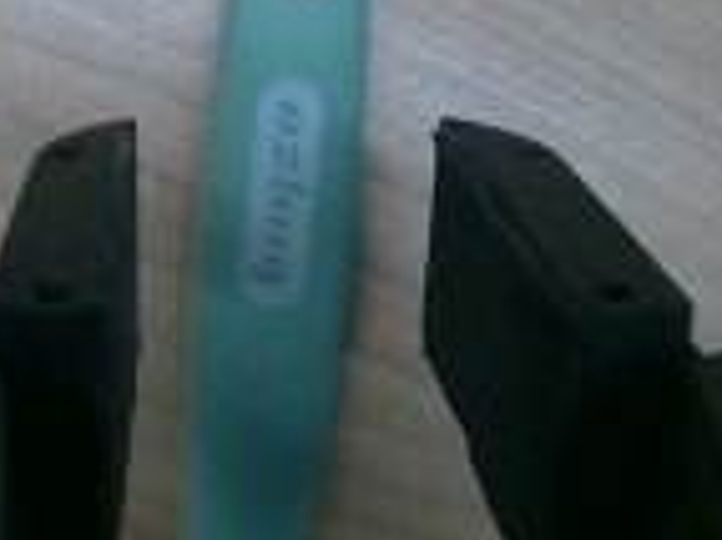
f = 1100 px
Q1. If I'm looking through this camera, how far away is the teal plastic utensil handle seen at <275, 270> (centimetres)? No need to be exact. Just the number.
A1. 12

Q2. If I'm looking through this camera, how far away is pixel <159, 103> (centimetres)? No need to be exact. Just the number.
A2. 12

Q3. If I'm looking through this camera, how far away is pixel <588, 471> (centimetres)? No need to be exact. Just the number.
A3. 8

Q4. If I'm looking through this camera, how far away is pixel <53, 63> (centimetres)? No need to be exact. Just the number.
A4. 12

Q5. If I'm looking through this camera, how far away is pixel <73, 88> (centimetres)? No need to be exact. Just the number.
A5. 12

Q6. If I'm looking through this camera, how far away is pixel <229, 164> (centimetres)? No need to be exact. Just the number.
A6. 12

